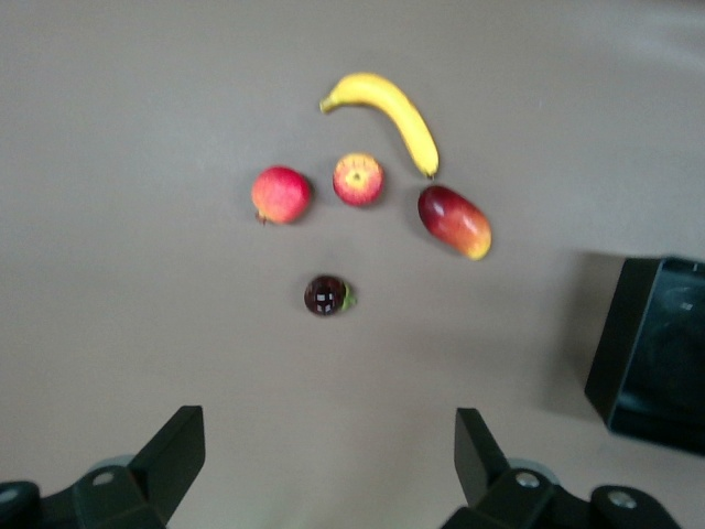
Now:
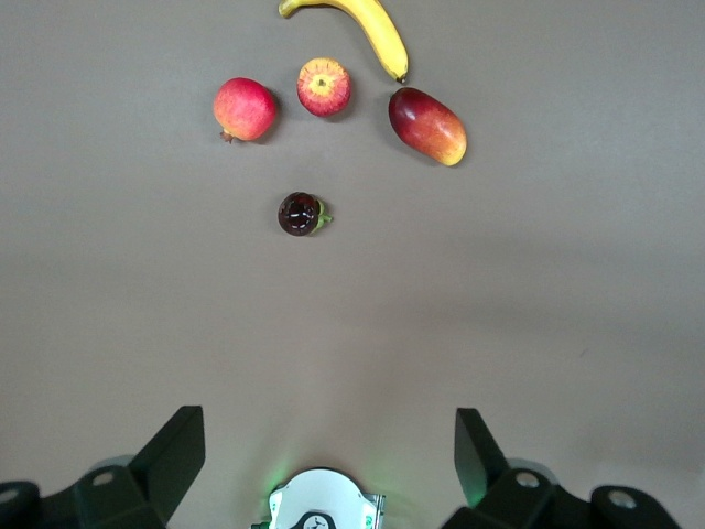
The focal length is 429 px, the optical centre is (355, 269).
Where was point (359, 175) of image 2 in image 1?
[385, 261]
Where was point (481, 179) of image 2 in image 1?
[504, 271]
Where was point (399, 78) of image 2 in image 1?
[429, 175]
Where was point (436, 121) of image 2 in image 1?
[464, 218]
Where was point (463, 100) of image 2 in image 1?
[488, 198]
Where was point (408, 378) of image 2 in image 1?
[421, 464]
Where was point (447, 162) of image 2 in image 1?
[472, 256]
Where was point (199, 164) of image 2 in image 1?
[231, 241]
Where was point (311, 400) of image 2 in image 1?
[321, 481]
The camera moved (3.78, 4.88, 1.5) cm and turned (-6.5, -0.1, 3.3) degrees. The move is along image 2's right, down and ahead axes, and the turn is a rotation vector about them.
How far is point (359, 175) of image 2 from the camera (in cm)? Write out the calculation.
In image 1: (385, 261)
Lens distortion: small
Without the rotation = (385, 261) rotated by (6.5, 0.1, -3.3) degrees = (384, 210)
Shift in y = 210 - 175 = 35 px
Pixels from centre = 210 - 269 = -59 px
Depth = (focal length * move down - pixels from centre * move ahead) / shift = (429 * 4.88 - (-59) * 1.5) / 35 = (2093.52 - (-88.5)) / 35 = 2182.02 / 35 = 62.3 cm
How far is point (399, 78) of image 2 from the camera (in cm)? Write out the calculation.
In image 1: (429, 175)
Lens distortion: small
Without the rotation = (429, 175) rotated by (6.5, 0.1, -3.3) degrees = (425, 118)
Shift in y = 118 - 78 = 40 px
Pixels from centre = 118 - 269 = -151 px
Depth = (focal length * move down - pixels from centre * move ahead) / shift = (429 * 4.88 - (-151) * 1.5) / 40 = (2093.52 - (-226.5)) / 40 = 2320.02 / 40 = 58.0 cm
